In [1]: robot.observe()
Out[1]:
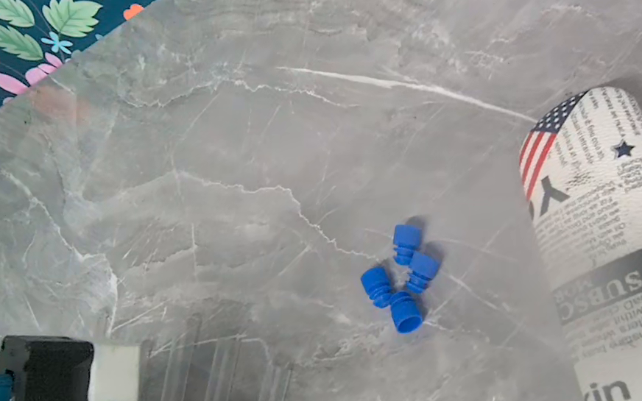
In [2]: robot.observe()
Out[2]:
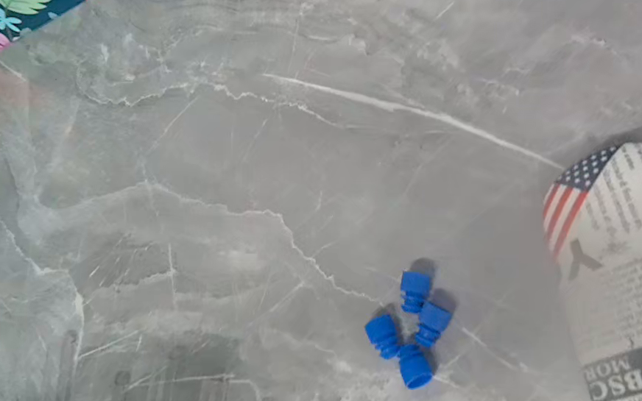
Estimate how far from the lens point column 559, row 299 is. 22.8 cm
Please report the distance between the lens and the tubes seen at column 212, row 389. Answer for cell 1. 33.8 cm
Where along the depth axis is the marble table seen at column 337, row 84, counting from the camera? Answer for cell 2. 35.7 cm
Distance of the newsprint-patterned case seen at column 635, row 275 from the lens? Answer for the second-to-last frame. 17.9 cm
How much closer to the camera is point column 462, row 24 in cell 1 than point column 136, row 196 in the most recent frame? 9.3 cm
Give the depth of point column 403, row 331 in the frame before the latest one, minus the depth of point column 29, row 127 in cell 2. -29.5 cm
